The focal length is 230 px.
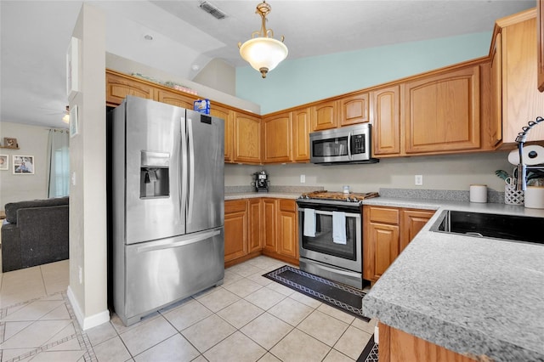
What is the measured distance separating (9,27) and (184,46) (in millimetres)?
1983

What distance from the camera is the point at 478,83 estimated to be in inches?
84.0

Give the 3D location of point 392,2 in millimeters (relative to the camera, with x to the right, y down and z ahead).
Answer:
(1097, -1632, 2100)

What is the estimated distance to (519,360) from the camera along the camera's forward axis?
0.33 m

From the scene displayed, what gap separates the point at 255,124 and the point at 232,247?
1.98 meters

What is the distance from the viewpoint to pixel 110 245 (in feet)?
6.95

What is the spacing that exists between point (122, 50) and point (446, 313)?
449cm

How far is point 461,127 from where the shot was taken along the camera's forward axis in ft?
7.30

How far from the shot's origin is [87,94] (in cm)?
186

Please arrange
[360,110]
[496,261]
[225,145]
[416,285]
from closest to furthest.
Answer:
[416,285] < [496,261] < [360,110] < [225,145]

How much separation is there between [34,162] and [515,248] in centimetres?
924

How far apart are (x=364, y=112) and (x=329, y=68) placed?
1030 millimetres

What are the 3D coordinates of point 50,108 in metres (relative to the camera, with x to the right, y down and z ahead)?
(-4.98, -1.63, 5.17)

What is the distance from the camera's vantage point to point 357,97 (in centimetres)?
284

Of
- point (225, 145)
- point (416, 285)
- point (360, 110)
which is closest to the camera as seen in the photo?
point (416, 285)

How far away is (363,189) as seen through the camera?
3104mm

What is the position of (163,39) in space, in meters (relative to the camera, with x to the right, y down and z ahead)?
(-1.58, -2.06, 3.35)

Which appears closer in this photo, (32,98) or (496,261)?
(496,261)

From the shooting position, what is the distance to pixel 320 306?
86.0 inches

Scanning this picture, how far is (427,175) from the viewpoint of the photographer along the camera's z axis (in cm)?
264

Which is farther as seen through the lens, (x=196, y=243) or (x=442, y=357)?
(x=196, y=243)

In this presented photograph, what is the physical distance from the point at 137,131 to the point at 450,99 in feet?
9.63

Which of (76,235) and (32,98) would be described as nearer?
(76,235)
